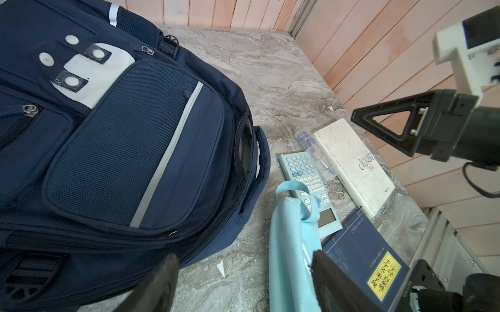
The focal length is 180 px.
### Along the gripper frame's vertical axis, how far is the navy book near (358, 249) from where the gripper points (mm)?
Shift 207 mm down.

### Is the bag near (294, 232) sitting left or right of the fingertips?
Right, as far as I can tell.

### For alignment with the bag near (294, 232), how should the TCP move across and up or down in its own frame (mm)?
Shift 66 mm right and 94 mm down.

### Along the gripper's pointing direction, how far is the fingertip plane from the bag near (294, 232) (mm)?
Roughly 102 mm ahead of the tips.

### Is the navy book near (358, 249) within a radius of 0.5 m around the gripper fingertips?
yes

